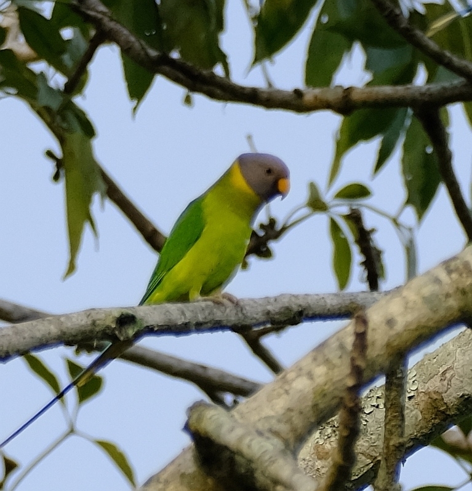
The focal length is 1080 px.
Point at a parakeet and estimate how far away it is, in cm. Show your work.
Pixel: (216, 231)
Edges: (159, 302), (272, 156)
Size in pixels = sqrt((272 - 159)**2 + (302 - 156)**2) = 185 px
Actual size ~ 15.9 cm
Distance from the camera = focal length * actual size / size in pixels = 1080 * 15.9 / 185 = 92.8 cm
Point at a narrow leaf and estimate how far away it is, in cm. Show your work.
Pixel: (79, 187)
Edges: (72, 115), (72, 272)
Size in pixels = 272 - 115 = 157 px
Actual size ~ 11.4 cm
Distance from the camera = focal length * actual size / size in pixels = 1080 * 11.4 / 157 = 78.4 cm
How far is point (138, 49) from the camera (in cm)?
75.0
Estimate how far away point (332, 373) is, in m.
0.594
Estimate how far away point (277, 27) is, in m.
0.784
